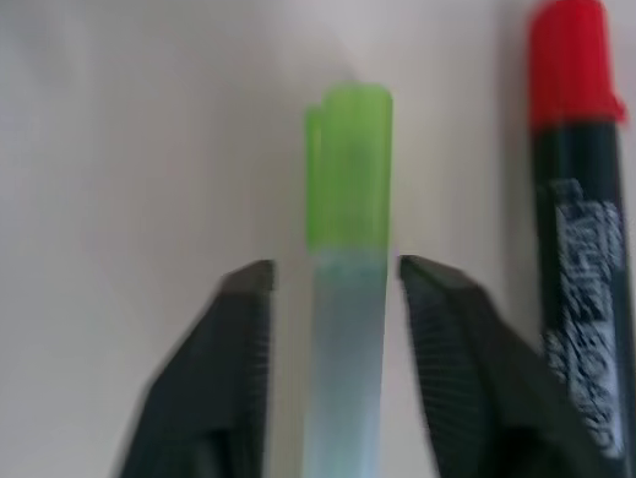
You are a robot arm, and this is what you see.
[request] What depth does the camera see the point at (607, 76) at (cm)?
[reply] approx. 10.9 cm
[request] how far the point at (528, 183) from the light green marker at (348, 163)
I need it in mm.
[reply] approx. 50 mm
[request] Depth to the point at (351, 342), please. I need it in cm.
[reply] approx. 10.0 cm
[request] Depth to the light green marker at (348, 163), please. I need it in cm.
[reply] approx. 9.9 cm
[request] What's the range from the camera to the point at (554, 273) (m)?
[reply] approx. 0.108 m
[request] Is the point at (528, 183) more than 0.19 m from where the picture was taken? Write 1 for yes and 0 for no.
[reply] 0
